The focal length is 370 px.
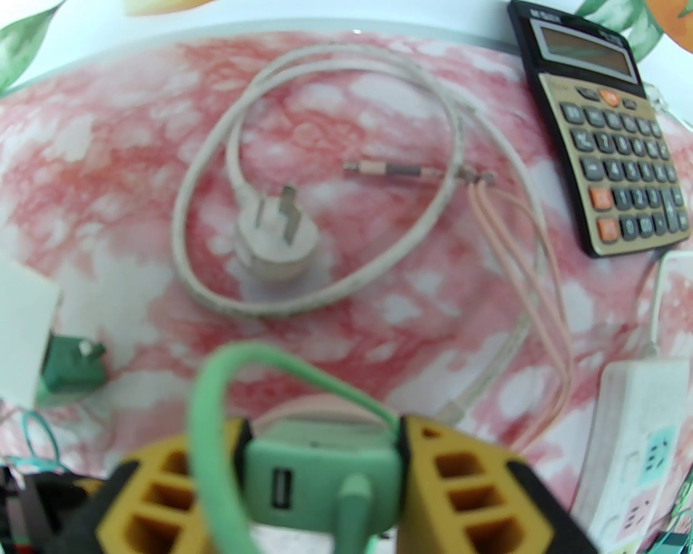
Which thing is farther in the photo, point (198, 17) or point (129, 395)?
point (198, 17)

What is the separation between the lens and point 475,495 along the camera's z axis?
0.05 m

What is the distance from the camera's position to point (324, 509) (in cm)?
6.4

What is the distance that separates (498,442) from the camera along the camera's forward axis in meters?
0.15

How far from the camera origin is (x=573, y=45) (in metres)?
0.17

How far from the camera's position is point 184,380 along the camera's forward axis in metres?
0.16

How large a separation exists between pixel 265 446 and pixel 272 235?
0.10m

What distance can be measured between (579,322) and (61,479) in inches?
10.17

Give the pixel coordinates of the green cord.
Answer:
(200, 390)

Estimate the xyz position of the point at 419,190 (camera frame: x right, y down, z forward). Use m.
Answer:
(0.049, -0.038, 0.181)

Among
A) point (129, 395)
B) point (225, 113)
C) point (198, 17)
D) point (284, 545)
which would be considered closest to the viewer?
point (284, 545)

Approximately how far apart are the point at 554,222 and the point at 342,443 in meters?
0.17

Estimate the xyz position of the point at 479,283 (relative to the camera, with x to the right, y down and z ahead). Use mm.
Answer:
(77, 10, 168)

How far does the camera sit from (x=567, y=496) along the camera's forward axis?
13.4cm

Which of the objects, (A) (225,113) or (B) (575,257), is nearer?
(B) (575,257)

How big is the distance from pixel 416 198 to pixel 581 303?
4.49 inches

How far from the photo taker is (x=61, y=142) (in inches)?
7.87

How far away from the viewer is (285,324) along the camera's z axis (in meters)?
0.17
